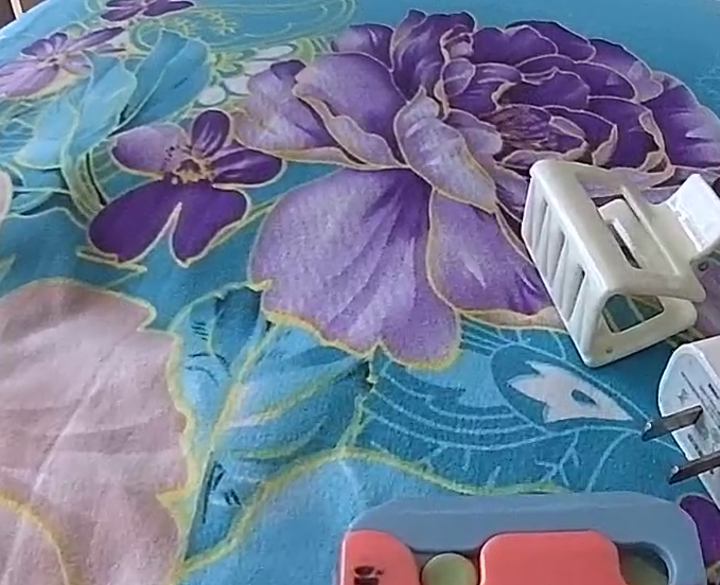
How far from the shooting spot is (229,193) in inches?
8.30

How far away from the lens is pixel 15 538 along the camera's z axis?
13.4cm

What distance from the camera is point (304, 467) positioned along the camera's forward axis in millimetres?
143

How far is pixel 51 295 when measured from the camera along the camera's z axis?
0.611 feet

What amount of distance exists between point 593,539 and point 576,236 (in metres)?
0.075

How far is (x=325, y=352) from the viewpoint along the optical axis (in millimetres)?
165

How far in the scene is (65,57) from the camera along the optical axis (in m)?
0.300

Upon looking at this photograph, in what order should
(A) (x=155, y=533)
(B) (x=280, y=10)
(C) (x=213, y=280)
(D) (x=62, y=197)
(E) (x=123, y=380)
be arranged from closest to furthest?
(A) (x=155, y=533), (E) (x=123, y=380), (C) (x=213, y=280), (D) (x=62, y=197), (B) (x=280, y=10)

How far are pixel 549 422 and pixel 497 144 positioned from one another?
115 mm

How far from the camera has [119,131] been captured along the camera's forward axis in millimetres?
239

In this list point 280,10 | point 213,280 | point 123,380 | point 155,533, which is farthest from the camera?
point 280,10

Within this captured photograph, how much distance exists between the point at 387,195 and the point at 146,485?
114mm

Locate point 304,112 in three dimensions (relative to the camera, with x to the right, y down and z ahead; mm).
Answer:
(-22, -68, 241)

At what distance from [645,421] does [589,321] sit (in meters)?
0.029

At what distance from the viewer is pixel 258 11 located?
1.043ft

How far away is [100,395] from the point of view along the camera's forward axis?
0.160 m

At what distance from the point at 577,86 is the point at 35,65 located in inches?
10.44

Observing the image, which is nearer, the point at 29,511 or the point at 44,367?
the point at 29,511

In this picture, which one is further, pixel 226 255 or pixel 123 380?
pixel 226 255

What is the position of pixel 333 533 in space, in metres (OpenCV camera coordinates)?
(-0.007, 0.051, 0.132)

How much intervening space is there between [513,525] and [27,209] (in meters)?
0.187

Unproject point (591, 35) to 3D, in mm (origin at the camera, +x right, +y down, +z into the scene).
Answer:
(105, -129, 286)

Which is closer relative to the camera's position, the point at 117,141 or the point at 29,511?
the point at 29,511
